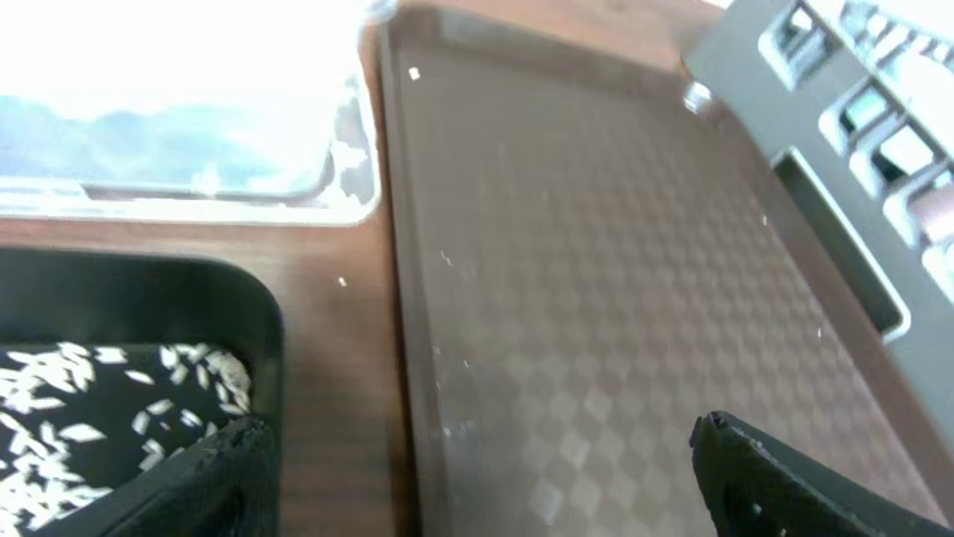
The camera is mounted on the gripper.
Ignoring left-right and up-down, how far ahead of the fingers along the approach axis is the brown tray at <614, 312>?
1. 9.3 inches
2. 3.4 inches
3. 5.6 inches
3
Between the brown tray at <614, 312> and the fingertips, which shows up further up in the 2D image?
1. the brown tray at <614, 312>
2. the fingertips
1
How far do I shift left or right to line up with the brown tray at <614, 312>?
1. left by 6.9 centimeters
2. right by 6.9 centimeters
2
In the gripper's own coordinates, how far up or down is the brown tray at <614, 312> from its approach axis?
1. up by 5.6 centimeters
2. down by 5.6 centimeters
2
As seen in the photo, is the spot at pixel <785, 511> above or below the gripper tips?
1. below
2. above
1
